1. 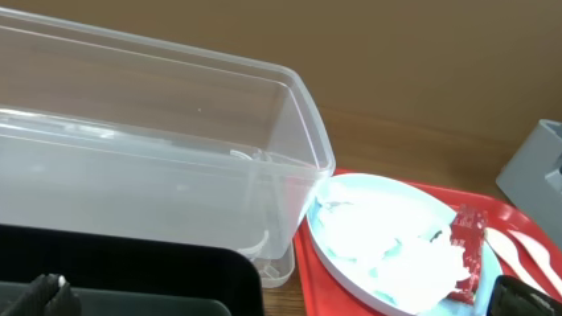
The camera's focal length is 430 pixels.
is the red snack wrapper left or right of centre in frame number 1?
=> right
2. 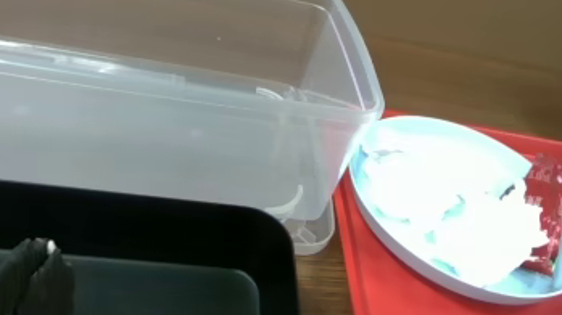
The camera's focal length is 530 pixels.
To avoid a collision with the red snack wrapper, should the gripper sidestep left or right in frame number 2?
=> left
